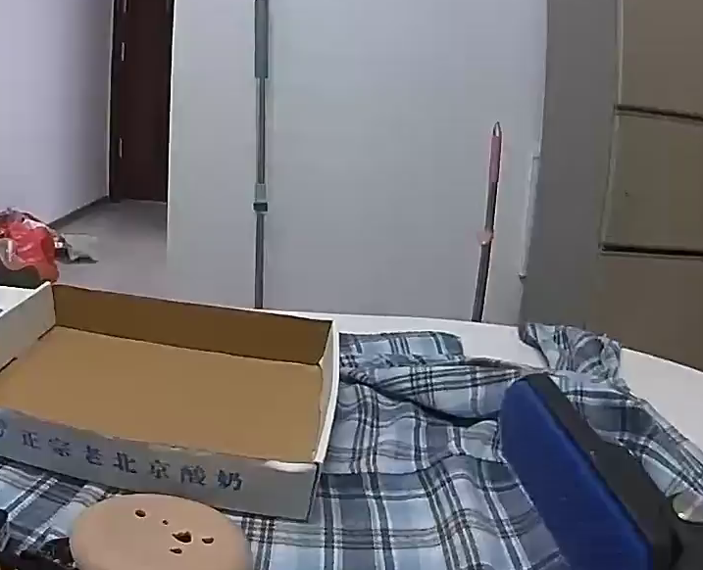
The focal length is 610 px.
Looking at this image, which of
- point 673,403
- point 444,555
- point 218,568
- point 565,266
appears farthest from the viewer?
point 565,266

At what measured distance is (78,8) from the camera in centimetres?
320.8

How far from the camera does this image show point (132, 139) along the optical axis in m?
3.998

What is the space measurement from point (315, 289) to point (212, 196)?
1.172ft

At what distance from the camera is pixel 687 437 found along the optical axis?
40.0cm

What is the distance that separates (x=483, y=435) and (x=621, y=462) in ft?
1.004

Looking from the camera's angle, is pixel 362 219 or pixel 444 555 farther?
pixel 362 219

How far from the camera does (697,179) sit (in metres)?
0.991

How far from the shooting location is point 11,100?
262.9 centimetres

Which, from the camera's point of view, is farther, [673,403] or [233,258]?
[233,258]

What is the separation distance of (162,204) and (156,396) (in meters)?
3.974

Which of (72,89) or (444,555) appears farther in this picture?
(72,89)

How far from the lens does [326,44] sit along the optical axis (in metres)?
1.385

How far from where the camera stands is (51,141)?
3.135 metres

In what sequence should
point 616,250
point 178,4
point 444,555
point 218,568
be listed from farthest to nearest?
point 178,4 → point 616,250 → point 444,555 → point 218,568

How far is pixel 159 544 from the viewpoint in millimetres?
241

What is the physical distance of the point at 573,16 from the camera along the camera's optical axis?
1.160 m

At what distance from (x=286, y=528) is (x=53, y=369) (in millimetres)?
221

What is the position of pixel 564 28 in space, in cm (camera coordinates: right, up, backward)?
(50.2, 55.2, -121.7)

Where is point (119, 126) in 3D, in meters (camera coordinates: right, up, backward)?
(-1.649, 1.120, -3.972)

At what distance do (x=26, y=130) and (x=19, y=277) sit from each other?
2105 mm

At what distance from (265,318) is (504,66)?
1.182m

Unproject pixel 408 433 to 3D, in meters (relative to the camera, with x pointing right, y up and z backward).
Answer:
(0.040, -0.099, -0.393)
